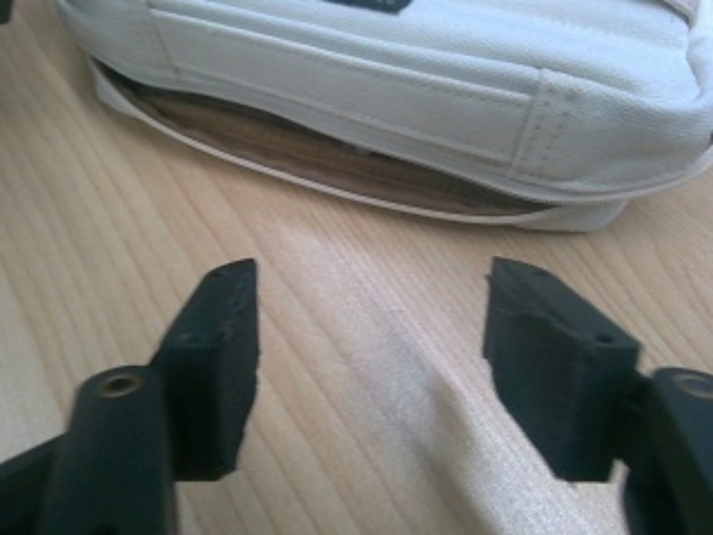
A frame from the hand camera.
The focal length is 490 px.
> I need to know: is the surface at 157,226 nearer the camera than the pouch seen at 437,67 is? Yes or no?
no
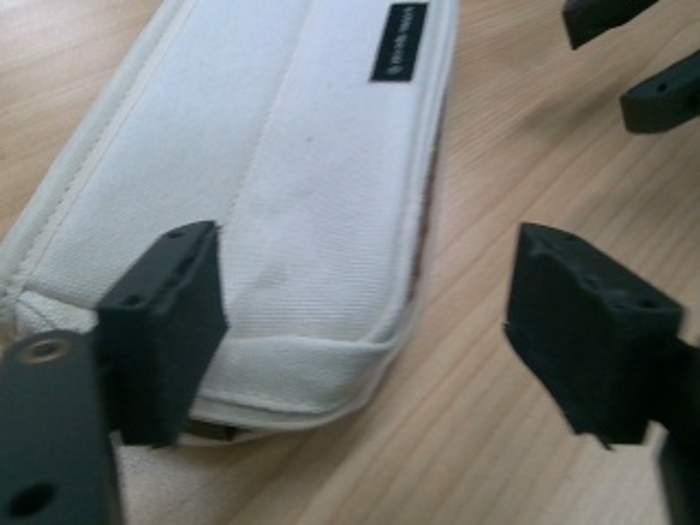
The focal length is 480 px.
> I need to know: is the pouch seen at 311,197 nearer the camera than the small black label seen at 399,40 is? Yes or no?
yes
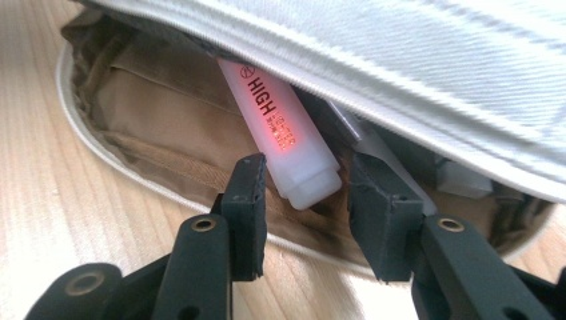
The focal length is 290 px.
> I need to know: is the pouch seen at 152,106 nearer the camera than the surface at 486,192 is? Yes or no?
no
